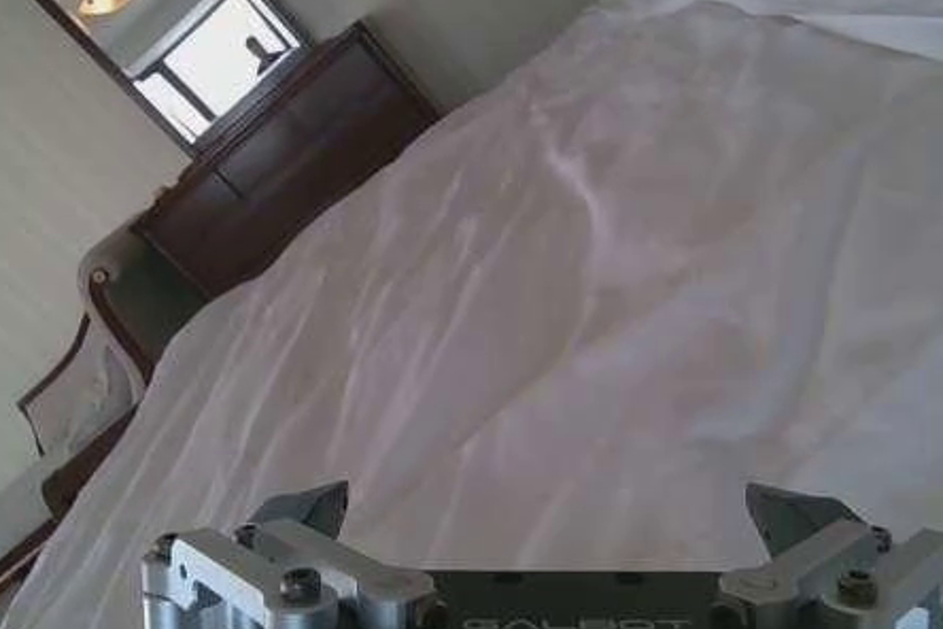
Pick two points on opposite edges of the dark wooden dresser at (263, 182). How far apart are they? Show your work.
Real size ≈ 109.6 cm
Opposite edges: (174, 262), (396, 64)
Size in the image = sqrt((396 - 174)^2 + (262 - 64)^2) = 297 px
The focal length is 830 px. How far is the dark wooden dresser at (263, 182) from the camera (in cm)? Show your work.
Depth = focal length * real size / size in the image = 830 * 109.6 / 297 = 306.3 cm
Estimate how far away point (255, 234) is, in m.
3.066
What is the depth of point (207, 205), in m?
3.013
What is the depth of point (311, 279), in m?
1.212
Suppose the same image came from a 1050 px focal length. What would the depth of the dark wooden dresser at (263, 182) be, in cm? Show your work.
Depth = focal length * real size / size in the image = 1050 * 109.6 / 297 = 387.5 cm
